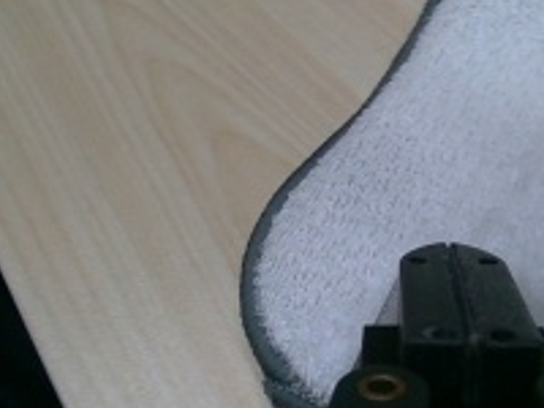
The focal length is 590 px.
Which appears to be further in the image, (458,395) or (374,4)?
(374,4)

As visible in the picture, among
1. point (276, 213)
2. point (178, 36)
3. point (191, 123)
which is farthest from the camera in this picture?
point (178, 36)

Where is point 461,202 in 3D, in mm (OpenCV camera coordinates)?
(44, 0, 132)

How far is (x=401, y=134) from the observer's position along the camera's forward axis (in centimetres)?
14.5

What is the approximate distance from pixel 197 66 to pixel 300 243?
8.1 cm

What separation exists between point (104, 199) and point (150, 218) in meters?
0.02

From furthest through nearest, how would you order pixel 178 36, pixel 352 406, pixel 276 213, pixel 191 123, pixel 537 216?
1. pixel 178 36
2. pixel 191 123
3. pixel 276 213
4. pixel 537 216
5. pixel 352 406

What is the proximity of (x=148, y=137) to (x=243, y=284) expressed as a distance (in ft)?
0.21

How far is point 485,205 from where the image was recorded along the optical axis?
5.09 inches

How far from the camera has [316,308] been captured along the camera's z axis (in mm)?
131

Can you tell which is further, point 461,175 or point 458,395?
point 461,175

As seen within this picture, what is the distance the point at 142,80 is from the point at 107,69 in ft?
0.05

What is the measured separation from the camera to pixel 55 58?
0.22 m

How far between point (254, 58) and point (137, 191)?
5.4 centimetres

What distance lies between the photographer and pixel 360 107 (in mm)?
166

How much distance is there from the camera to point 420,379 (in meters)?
0.07

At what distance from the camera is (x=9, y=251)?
181 mm

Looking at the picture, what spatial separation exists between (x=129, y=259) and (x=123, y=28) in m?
0.09

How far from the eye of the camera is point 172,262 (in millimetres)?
160

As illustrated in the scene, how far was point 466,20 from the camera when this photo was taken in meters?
0.15

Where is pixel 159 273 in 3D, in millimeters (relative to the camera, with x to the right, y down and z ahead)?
(-28, 18, 160)

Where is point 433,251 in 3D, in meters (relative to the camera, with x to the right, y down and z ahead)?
(0.028, 0.008, 0.100)

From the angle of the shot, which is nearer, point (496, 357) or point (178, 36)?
point (496, 357)
